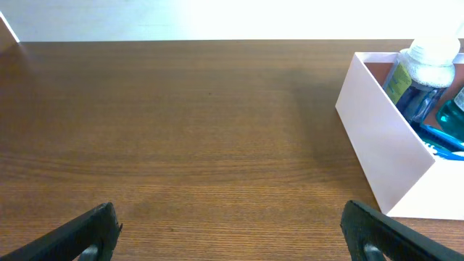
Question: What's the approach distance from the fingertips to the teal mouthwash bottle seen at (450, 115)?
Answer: Roughly 237 mm.

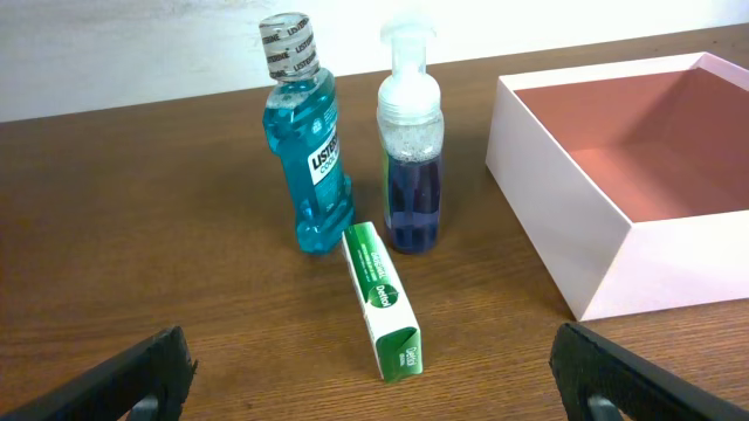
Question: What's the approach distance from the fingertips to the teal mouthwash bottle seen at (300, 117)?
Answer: Roughly 167 mm.

